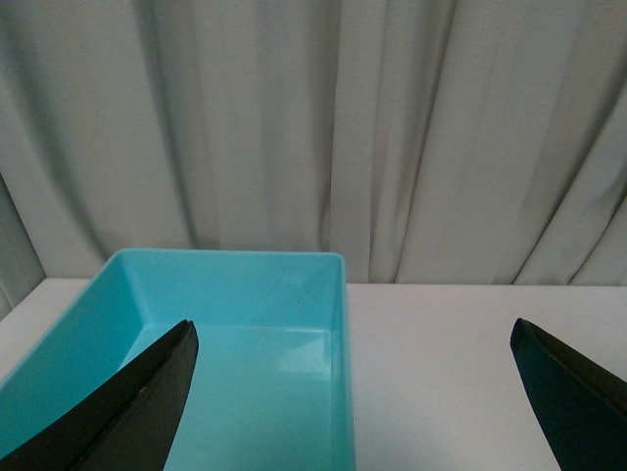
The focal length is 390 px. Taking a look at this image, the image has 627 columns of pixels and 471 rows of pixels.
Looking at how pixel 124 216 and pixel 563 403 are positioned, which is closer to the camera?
pixel 563 403

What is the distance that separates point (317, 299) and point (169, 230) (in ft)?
0.66

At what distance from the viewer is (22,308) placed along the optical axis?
1.627 ft

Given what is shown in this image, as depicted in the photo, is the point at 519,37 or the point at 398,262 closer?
the point at 519,37

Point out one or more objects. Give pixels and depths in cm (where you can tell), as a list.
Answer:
- pale pleated curtain (313, 129): 41.6 cm
- turquoise bin (246, 263)

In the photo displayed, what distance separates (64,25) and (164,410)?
42.8 cm

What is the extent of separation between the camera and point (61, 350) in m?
0.32

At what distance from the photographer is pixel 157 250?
0.41 metres

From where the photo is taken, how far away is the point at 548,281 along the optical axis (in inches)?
21.31

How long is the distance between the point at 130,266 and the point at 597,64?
51.8 centimetres

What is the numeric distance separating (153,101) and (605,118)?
18.47 inches

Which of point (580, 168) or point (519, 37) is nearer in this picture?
point (519, 37)

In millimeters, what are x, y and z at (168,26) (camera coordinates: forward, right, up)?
(371, -139, 205)

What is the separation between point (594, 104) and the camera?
0.40m

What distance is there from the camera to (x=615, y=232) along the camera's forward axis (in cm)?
47.9

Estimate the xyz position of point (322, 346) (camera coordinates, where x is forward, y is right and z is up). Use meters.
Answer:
(0.437, 0.011, -0.118)

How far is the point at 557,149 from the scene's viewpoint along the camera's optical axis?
1.415ft

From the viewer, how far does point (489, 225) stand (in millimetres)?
475
